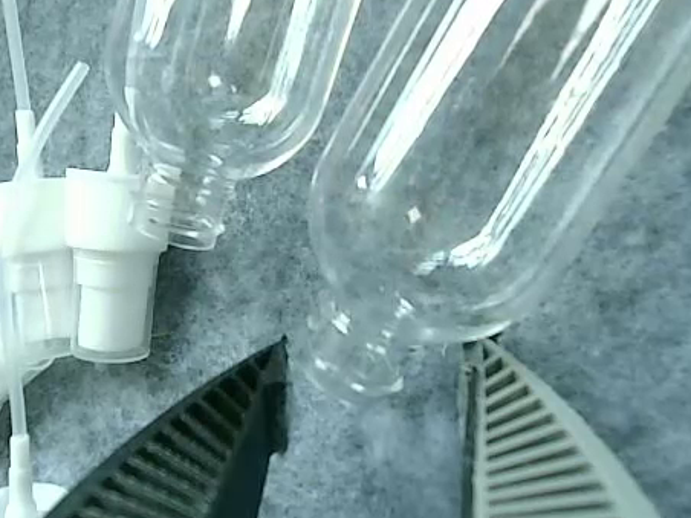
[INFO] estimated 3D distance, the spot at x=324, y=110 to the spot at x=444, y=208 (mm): 28
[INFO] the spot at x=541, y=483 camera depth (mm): 88
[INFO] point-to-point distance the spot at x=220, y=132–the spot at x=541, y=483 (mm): 85
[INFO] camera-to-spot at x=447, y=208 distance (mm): 120
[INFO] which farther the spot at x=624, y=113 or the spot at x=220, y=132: spot at x=220, y=132
